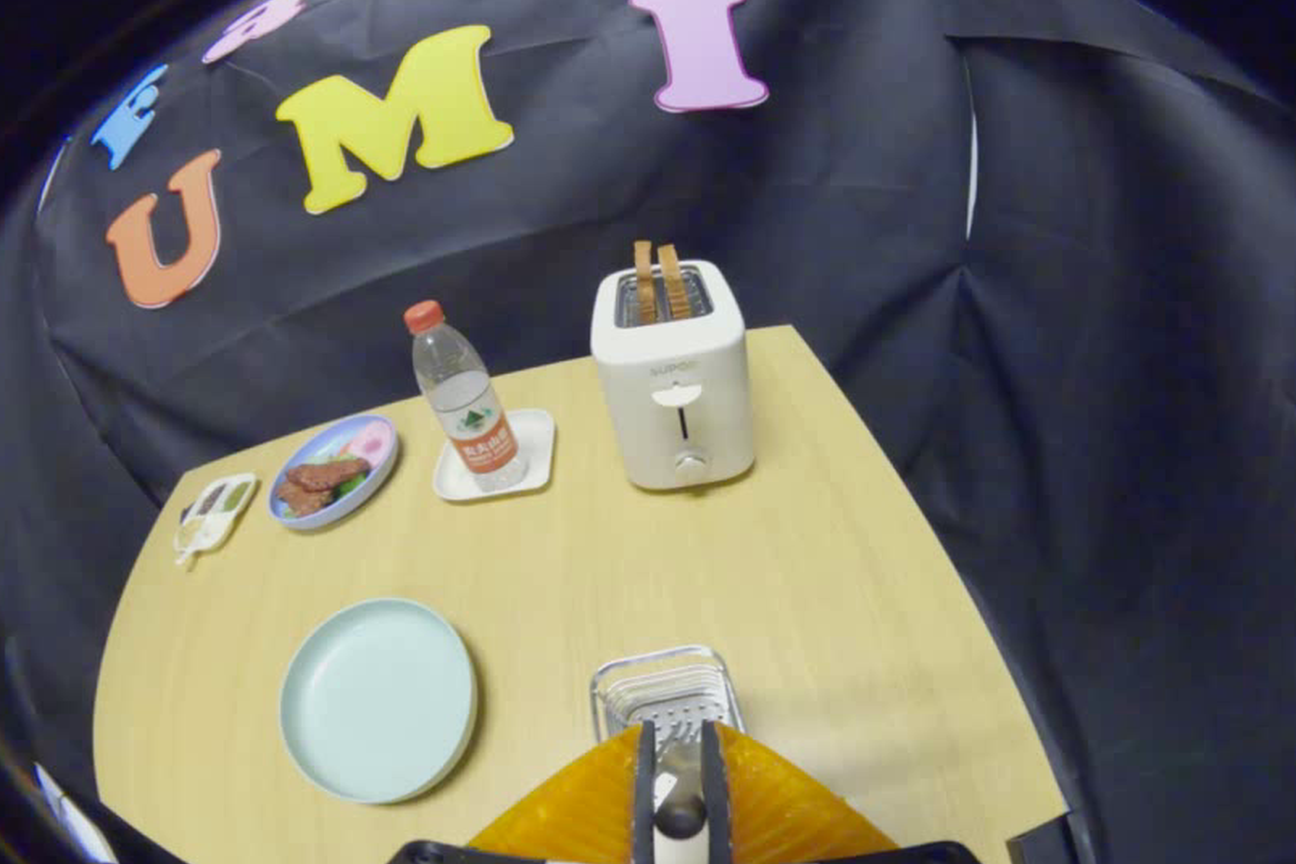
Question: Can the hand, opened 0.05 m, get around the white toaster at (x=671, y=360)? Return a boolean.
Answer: false

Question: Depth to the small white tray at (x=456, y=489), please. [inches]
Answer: Approximately 20.3 in.

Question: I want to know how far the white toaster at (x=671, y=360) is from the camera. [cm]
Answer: Its depth is about 36.9 cm.

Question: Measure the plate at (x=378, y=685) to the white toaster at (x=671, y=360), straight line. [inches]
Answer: About 15.2 in, straight-line.

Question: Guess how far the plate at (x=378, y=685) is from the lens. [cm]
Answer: Roughly 35.2 cm from the viewpoint.

